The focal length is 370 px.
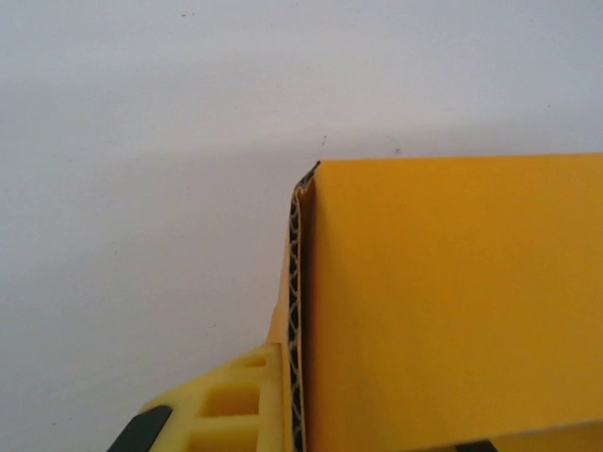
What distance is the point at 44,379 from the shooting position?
123 mm

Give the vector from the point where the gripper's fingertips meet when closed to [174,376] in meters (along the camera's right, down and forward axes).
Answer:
(-0.045, 0.018, 0.036)

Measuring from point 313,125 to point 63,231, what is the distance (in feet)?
0.40

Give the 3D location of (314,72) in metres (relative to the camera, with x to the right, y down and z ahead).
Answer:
(0.009, -0.086, 0.208)

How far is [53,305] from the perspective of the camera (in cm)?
13.3

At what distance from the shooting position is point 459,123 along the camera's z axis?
0.682 feet

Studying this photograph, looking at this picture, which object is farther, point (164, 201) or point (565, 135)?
point (565, 135)

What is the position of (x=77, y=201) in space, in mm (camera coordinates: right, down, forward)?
(-92, -10, 153)

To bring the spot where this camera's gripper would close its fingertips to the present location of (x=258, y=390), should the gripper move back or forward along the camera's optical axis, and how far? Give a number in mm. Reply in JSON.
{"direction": "back", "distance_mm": 22}

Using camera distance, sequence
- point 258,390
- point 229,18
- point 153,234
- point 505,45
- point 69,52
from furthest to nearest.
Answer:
point 505,45, point 229,18, point 69,52, point 153,234, point 258,390

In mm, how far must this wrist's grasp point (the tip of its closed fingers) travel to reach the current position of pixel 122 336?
76

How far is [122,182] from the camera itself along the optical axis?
0.16m

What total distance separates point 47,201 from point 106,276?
43 mm

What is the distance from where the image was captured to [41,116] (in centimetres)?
16.8

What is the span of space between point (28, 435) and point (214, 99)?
6.12 inches

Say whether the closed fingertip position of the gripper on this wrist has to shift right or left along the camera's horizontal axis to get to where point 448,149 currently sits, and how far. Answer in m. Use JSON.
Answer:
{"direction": "right", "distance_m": 0.079}

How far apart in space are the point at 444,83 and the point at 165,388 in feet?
0.71

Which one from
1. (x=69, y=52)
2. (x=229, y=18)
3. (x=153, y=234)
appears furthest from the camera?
(x=229, y=18)

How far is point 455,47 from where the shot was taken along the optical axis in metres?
0.24

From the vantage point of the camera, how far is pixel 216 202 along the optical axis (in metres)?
0.16

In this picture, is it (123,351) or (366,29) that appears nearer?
(123,351)

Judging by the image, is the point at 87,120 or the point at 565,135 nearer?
the point at 87,120

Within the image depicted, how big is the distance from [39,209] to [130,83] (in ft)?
0.25

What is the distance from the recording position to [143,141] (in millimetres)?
171

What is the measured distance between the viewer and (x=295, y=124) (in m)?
0.19

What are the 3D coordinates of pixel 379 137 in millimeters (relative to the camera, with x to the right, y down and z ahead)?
(43, -47, 194)

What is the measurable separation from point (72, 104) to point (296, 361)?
16.7 centimetres
